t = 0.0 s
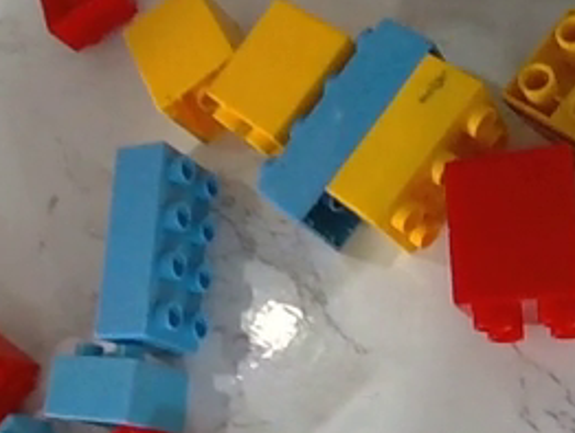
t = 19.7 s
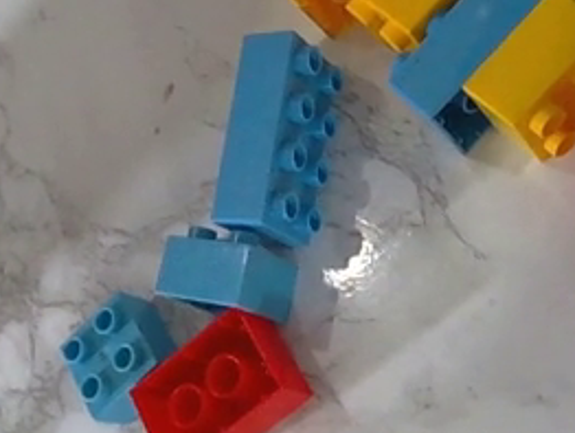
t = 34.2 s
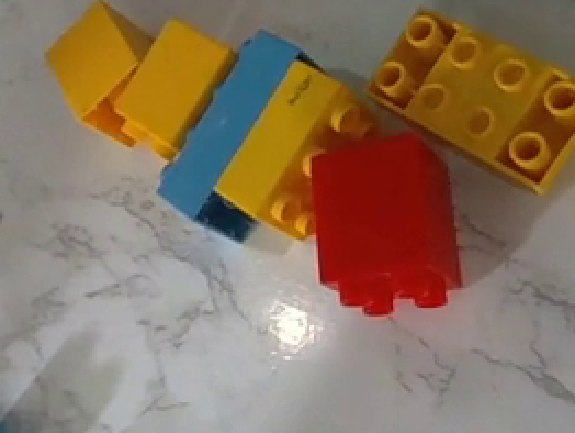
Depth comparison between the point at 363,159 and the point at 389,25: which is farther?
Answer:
point at 389,25
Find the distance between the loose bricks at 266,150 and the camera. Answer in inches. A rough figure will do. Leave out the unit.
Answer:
10
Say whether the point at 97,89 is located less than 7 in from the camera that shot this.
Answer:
No
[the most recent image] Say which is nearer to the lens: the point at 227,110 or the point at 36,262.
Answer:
point at 227,110
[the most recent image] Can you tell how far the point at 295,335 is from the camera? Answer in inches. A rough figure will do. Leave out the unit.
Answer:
11
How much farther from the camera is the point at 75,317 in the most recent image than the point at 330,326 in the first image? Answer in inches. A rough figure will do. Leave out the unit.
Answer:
2
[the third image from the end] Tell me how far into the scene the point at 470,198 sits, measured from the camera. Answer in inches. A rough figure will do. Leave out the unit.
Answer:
9
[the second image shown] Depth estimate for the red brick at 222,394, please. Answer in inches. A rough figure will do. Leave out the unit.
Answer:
10
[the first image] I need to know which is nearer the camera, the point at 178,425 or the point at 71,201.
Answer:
point at 178,425
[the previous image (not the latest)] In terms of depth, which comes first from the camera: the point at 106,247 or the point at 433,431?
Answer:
point at 433,431
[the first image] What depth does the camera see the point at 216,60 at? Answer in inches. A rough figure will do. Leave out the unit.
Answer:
11
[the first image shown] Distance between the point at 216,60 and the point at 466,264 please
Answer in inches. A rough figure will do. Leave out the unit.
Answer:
4
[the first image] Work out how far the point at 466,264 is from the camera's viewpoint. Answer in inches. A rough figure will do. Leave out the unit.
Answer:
9
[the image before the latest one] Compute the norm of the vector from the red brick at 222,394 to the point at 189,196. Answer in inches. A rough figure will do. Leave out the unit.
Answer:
3
